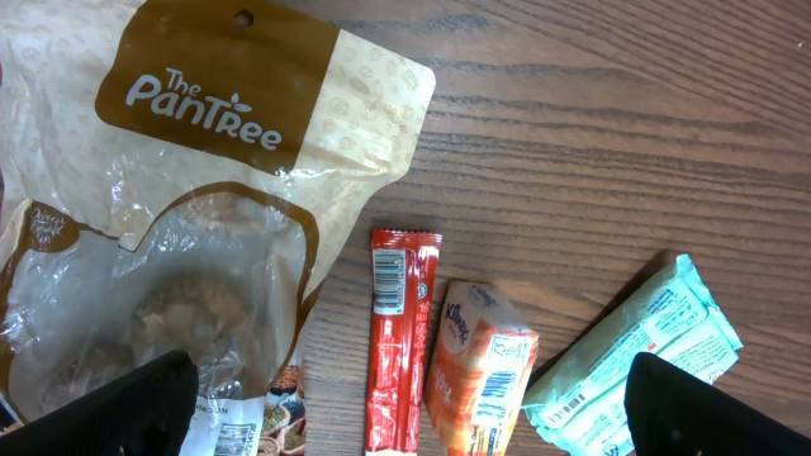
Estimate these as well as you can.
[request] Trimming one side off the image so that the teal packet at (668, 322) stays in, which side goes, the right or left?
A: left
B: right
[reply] A
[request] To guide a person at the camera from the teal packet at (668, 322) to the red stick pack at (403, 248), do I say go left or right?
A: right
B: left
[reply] B
